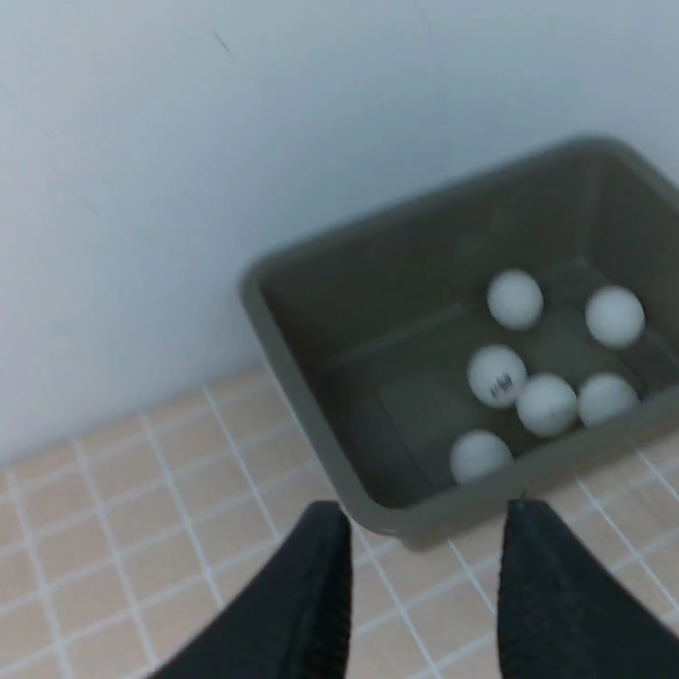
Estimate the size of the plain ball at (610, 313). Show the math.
True span ≈ 4.6 cm
Opposite edges: (592, 295), (636, 339)
Span in the image = sqrt((636 - 592)^2 + (339 - 295)^2) = 62 px
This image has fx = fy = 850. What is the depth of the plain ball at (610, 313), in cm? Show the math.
Distance from the camera = focal length * true span / span in the image = 850 * 4.6 / 62 = 63.1 cm
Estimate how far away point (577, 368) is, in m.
0.630
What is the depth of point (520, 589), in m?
0.102
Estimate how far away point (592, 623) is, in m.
0.084
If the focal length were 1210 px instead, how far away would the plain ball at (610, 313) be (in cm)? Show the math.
Distance from the camera = focal length * true span / span in the image = 1210 * 4.6 / 62 = 89.8 cm
